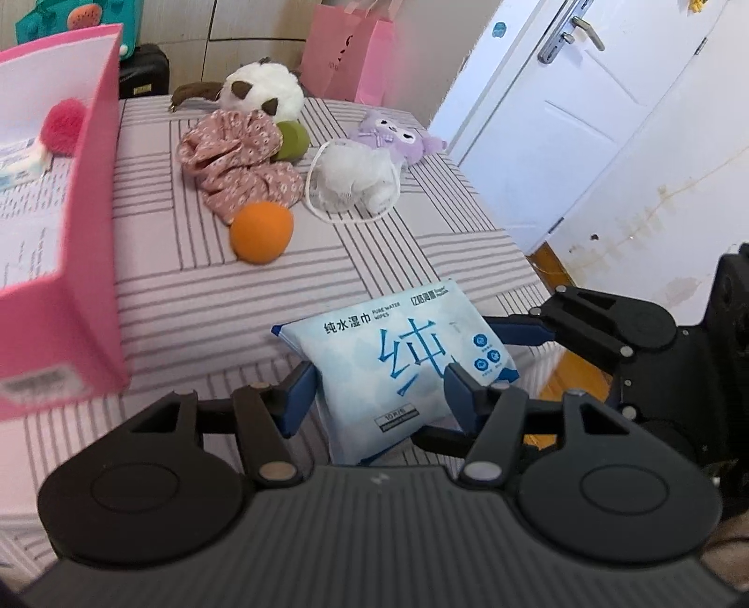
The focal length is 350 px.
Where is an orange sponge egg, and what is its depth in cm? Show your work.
Location: (261, 231)
Edges: (261, 202), (261, 264)
Size in the image = 264 − 202 = 62 px
True size ≈ 4.1 cm
Distance from the camera = focal length × true size / size in the image = 350 × 4.1 / 62 = 23.1 cm
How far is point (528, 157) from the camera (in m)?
0.898
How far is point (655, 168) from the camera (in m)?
0.995
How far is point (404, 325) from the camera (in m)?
0.187
